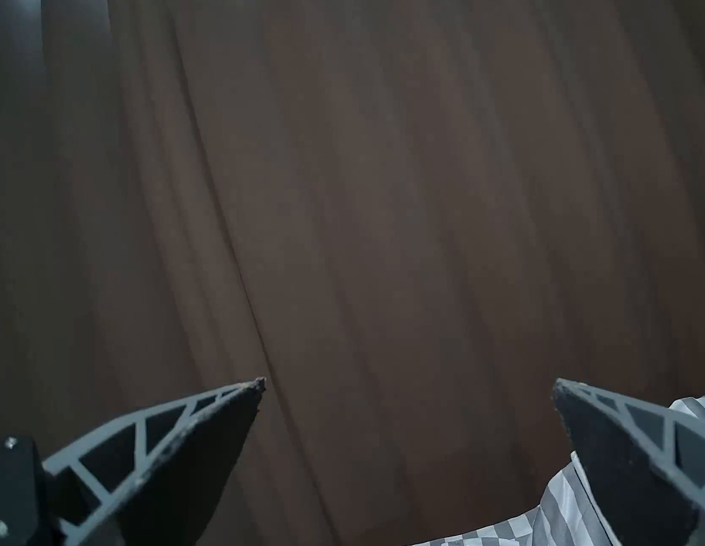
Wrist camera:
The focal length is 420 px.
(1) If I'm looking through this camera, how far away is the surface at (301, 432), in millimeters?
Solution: Around 873 mm.
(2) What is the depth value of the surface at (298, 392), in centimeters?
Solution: About 87.5 cm.
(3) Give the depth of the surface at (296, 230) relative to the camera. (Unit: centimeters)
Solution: Depth: 88.1 cm.
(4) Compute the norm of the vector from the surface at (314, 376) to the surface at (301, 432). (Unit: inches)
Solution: Around 4.8 in.
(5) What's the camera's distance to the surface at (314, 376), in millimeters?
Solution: I'd say 875 mm.
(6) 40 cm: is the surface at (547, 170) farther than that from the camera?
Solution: Yes
